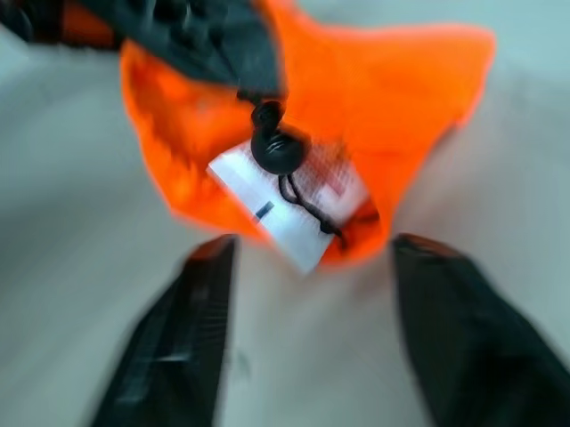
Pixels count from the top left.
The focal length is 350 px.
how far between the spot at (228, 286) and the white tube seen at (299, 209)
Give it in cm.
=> About 6.0 cm.
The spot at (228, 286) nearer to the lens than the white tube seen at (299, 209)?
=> Yep.
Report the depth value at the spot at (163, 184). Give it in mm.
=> About 148 mm.
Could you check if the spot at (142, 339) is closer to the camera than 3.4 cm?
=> Nope.
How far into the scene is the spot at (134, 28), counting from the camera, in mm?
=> About 97 mm.
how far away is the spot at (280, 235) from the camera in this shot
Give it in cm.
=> About 14.0 cm.
